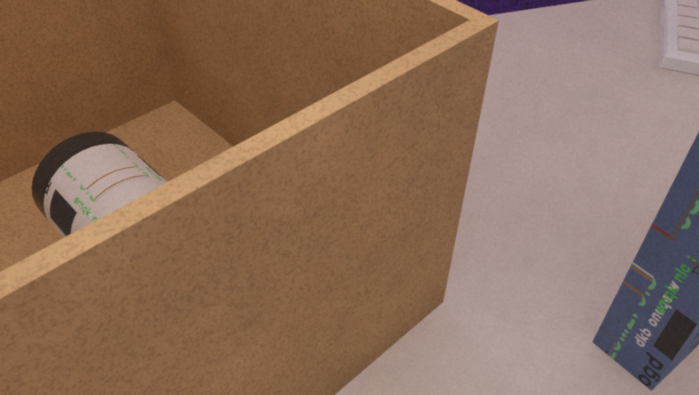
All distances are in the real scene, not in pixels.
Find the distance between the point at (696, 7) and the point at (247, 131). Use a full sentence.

The straight-line distance between the point at (696, 7) and the point at (247, 131) is 414 millimetres.

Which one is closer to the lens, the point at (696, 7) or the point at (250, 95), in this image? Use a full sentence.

Of the two, the point at (696, 7) and the point at (250, 95), the one nearest the camera is the point at (250, 95).

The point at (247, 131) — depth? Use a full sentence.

The distance from the camera to the point at (247, 131) comes out to 410 millimetres.

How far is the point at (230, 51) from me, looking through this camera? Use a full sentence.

The camera is separated from the point at (230, 51) by 375 millimetres.

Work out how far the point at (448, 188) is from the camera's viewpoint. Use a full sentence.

The depth of the point at (448, 188) is 278 millimetres.

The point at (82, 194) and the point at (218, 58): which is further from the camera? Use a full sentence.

Between the point at (82, 194) and the point at (218, 58), the object deeper in the scene is the point at (218, 58).

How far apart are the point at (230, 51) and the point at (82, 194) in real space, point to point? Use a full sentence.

The distance separating the point at (230, 51) and the point at (82, 194) is roughly 118 millimetres.

